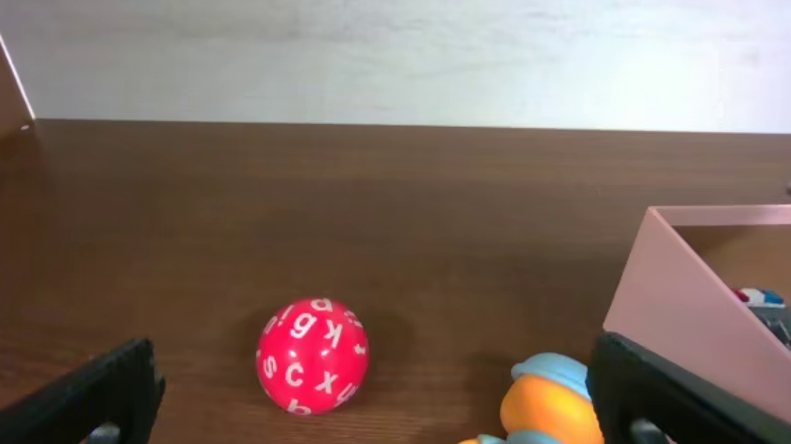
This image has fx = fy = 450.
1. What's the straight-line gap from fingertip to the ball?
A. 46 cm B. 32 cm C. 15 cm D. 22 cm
C
